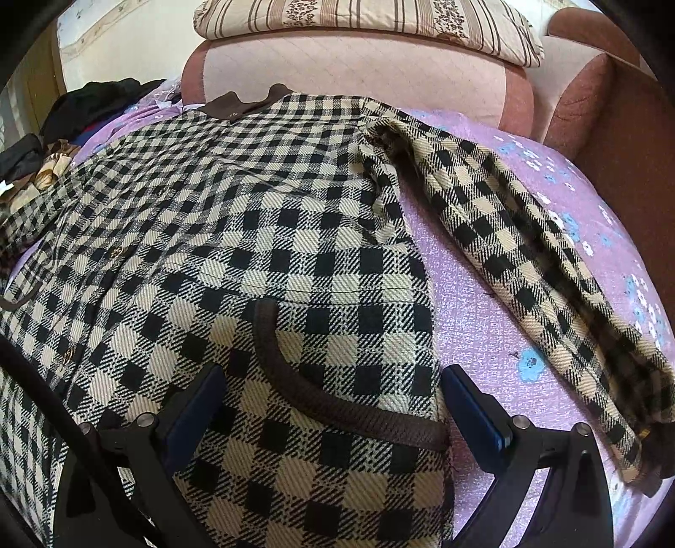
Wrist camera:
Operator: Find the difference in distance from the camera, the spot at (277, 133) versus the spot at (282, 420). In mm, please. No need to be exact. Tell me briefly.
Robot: 148 millimeters, approximately.
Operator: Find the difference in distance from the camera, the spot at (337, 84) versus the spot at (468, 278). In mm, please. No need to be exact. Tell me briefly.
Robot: 241 millimeters, approximately.
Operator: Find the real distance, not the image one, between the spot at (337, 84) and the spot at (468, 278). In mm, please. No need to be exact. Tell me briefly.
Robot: Straight line: 465 millimeters.
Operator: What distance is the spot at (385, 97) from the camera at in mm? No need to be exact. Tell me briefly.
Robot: Depth: 396 millimeters.
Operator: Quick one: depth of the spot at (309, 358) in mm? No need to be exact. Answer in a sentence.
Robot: I'd say 109 millimeters.
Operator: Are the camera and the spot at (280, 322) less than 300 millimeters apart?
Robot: Yes.
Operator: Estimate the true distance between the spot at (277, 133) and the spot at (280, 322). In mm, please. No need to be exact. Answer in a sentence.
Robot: The distance is about 228 millimeters.
